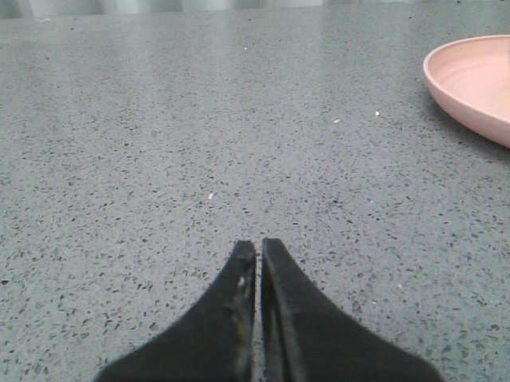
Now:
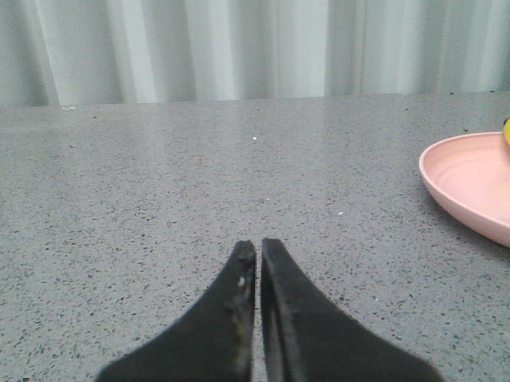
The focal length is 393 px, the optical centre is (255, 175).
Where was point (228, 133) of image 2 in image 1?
[217, 43]
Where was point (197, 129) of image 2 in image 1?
[184, 40]
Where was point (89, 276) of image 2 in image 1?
[72, 184]
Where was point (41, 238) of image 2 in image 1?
[19, 148]
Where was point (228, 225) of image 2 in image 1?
[218, 134]
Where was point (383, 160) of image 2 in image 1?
[383, 68]
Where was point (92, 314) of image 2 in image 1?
[76, 219]
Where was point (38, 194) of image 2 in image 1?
[14, 105]
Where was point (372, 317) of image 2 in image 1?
[368, 218]
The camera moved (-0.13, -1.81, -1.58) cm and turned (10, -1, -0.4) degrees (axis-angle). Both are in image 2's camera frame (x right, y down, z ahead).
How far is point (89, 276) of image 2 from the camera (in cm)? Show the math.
In image 1: (72, 184)
Lens distortion: small
With the camera's turn undone = (72, 184) rotated by (-10, 1, 0.4) degrees = (77, 252)
Shift in y = 252 − 276 = -24 px
Pixels from centre = 252 − 175 = 77 px
Depth = (focal length × move down − pixels from centre × move ahead) ÷ shift = (393 × (-1.81) − 77 × (-1.58)) ÷ (-24) = (-711.33 − (-121.66)) ÷ (-24) = -589.67 ÷ (-24) = 24.6 cm
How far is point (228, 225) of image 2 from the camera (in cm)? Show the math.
In image 1: (218, 134)
Lens distortion: small
With the camera's turn undone = (218, 134) rotated by (-10, 1, 0.4) degrees = (225, 203)
Shift in y = 203 − 225 = -22 px
Pixels from centre = 203 − 175 = 28 px
Depth = (focal length × move down − pixels from centre × move ahead) ÷ shift = (393 × (-1.81) − 28 × (-1.58)) ÷ (-22) = (-711.33 − (-44.24)) ÷ (-22) = -667.09 ÷ (-22) = 30.3 cm
